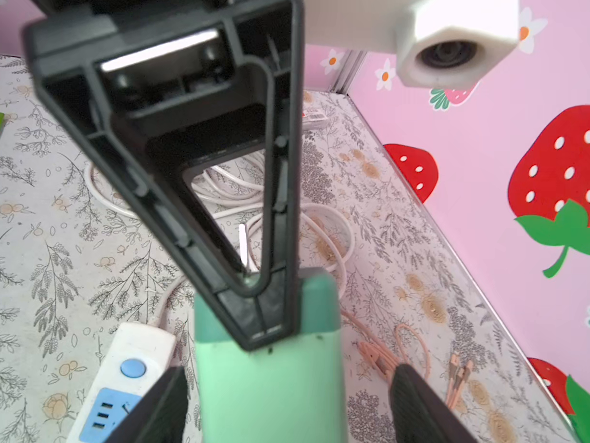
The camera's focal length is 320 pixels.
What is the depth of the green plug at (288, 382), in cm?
8.6
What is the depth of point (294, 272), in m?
0.083
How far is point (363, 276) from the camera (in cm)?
46.4
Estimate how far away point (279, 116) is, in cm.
8.3
